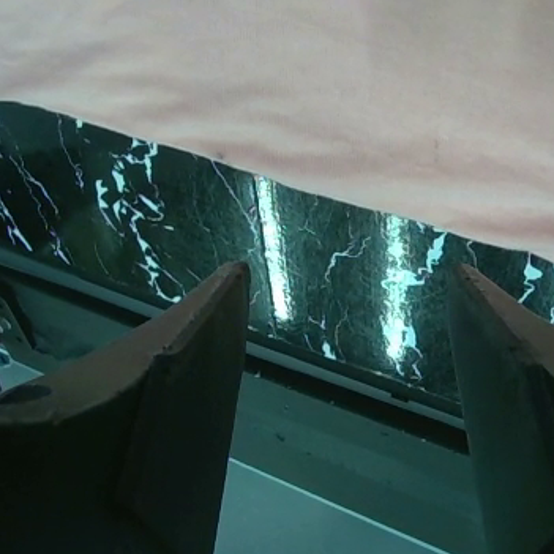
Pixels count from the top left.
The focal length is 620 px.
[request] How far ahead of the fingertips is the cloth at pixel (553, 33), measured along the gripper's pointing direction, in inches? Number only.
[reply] 3.0
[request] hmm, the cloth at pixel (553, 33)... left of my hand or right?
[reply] right
